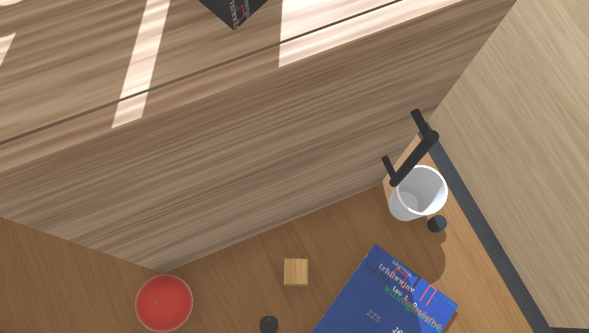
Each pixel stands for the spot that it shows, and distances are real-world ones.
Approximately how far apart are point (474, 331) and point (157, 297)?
429 mm

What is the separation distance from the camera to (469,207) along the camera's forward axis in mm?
1409

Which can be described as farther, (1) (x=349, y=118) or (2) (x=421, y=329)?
(2) (x=421, y=329)

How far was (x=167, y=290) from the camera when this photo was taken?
628mm

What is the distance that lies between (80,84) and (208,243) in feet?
1.303

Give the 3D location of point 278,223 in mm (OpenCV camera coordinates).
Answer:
(-22, 79, 695)

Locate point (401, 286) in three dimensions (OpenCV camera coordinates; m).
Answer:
(0.148, 0.167, 0.687)

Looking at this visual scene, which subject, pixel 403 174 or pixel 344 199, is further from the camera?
pixel 344 199

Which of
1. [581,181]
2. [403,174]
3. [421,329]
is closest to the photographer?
[403,174]

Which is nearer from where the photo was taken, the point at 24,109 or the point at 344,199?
the point at 24,109

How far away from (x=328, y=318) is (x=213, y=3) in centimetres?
51.3

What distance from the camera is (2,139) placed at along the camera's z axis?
0.248 meters

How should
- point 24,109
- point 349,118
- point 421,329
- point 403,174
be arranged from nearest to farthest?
point 24,109, point 349,118, point 403,174, point 421,329

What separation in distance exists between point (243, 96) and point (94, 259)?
20.60 inches

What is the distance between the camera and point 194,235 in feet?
1.811

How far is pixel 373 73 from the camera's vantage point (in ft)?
1.059

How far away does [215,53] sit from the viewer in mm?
265

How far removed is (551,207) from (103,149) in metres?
1.060

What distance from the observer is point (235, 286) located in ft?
2.276

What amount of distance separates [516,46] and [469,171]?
475 mm

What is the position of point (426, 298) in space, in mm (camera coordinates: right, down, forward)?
(181, 182, 683)

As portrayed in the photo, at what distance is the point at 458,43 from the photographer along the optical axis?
334 millimetres

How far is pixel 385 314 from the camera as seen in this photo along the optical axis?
0.676 metres
